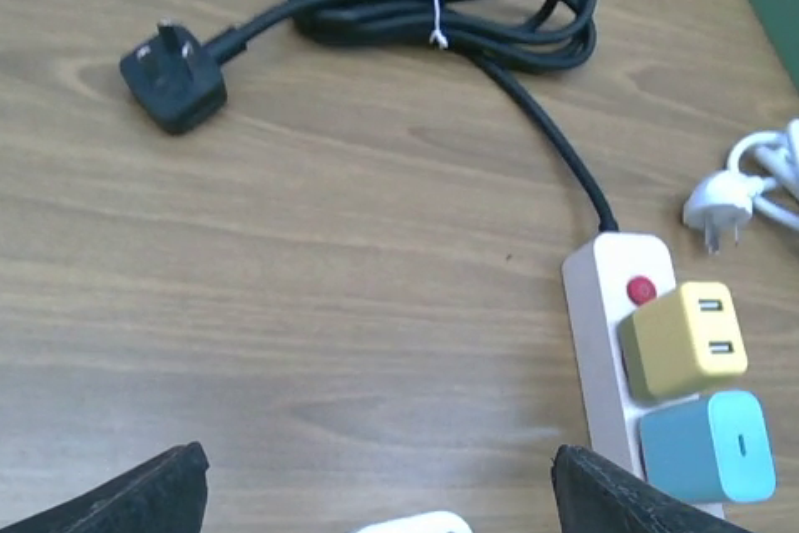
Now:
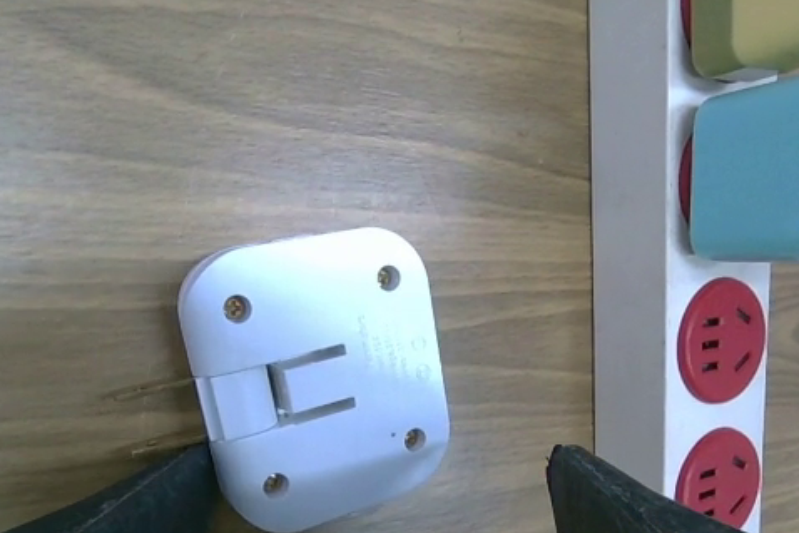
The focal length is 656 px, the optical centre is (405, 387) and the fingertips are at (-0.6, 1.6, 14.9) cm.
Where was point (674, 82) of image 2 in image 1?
[626, 405]
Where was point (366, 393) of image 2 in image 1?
out of view
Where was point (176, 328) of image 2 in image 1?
out of view
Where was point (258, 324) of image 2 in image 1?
out of view
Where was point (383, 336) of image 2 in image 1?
out of view
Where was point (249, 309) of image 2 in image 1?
out of view
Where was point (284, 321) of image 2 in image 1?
out of view
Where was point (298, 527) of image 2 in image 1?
out of view
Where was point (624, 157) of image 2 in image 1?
[608, 446]
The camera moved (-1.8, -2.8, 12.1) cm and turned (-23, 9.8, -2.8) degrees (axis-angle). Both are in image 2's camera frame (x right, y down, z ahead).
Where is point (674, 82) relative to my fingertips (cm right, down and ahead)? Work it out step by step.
In image 1: (626, 405)
Lens distortion: small
Corrected for the turn = (626, 405) rotated by (23, -9.8, 2.8) degrees = (522, 143)
Shift in x = 522 - 674 = -152 px
Pixels from centre = 522 - 405 = 117 px
Depth = (focal length · move right - pixels from centre · move ahead) / shift = (656 · (-1.8) - 117 · 12.1) / (-152) = (-1180.8 - 1415.7) / (-152) = -2596.5 / (-152) = 17.1 cm
Right of the camera = (x - centre x) · depth / focal length = (674 - 405) · 17.1 / 656 = 7.0 cm
Down from the camera = (y - centre y) · depth / focal length = (82 - 387) · 17.1 / 656 = -8.0 cm
Offset = (right, down, depth) - fingertips = (7.0, -8.0, 17.1) - (-0.6, 1.6, 14.9) = (7.6, -9.6, 2.2) cm
Is that point where the fingertips would close? no
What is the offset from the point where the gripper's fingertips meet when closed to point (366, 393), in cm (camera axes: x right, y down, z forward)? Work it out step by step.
In image 1: out of view, so can't triangulate
Estimated depth ≈ 15.0 cm
Right of the camera = (x - centre x) · depth / focal length = (366 - 405) · 15.0 / 656 = -0.9 cm
Down from the camera = (y - centre y) · depth / focal length = (393 - 387) · 15.0 / 656 = 0.1 cm
Offset = (right, down, depth) - fingertips = (-0.9, 0.1, 15.0) - (-0.6, 1.6, 14.9) = (-0.3, -1.5, 0.1) cm
Is that point where the fingertips would close? maybe
